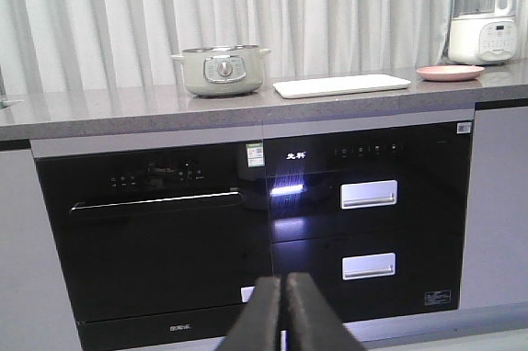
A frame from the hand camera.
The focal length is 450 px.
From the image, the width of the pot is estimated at 13 cm.
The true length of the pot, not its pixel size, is 24 cm.
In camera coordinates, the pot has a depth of 129 cm.
